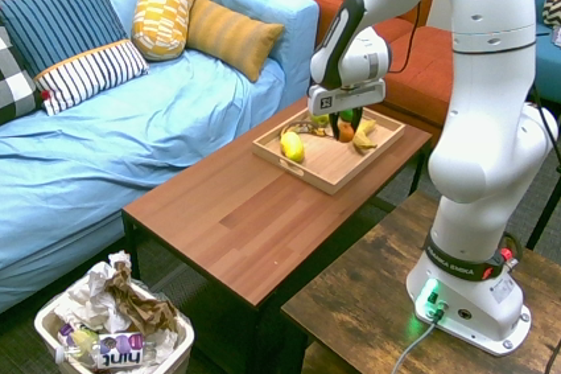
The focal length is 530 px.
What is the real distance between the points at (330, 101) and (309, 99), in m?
0.052
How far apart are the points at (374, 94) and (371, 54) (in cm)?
21.9
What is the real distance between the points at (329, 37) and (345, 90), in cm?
23.4
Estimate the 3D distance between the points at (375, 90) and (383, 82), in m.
0.028
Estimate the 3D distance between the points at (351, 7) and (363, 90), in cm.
35.8
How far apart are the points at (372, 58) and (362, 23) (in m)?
0.149
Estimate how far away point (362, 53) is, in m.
1.126
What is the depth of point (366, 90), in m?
1.318
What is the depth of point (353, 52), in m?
1.125
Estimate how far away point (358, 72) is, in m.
1.128
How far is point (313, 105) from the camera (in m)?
1.300
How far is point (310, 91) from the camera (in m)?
1.292
